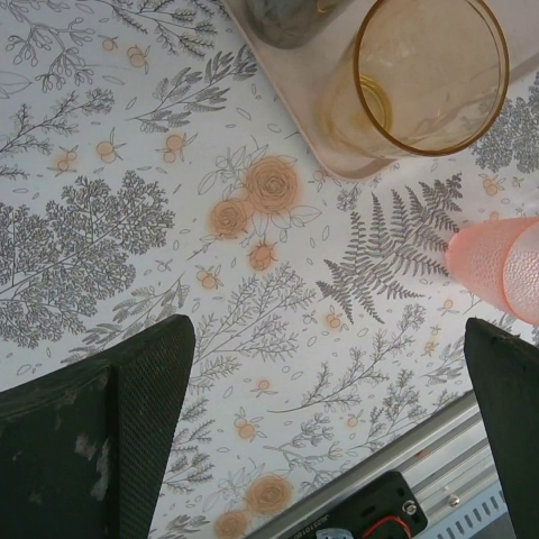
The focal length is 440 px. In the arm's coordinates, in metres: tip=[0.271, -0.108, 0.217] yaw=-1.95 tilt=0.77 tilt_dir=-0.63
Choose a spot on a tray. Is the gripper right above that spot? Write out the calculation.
Tray: at (538, 27)
Spot straight below the gripper: (268, 261)
Error right in the picture ≈ 0.234 m
Error up in the picture ≈ 0.197 m
Picture right, in the arm's axes = (cos(yaw), sin(yaw)) = (cos(-1.95), sin(-1.95)) = (-0.370, -0.929)
Picture up, in the arm's axes = (-sin(yaw), cos(yaw)) = (0.929, -0.370)
Move = error right × picture right + error up × picture up = 0.234 × (-0.370, -0.929) + 0.197 × (0.929, -0.370) = (0.096, -0.290) m
New position = tip + move = (0.271, -0.108) + (0.096, -0.290) = (0.367, -0.398) m
Length of the move = √(0.096² + (-0.290)²) = 0.305 m
Lined up (within 0.02 m)? 0.305 ≥ 0.02, so no
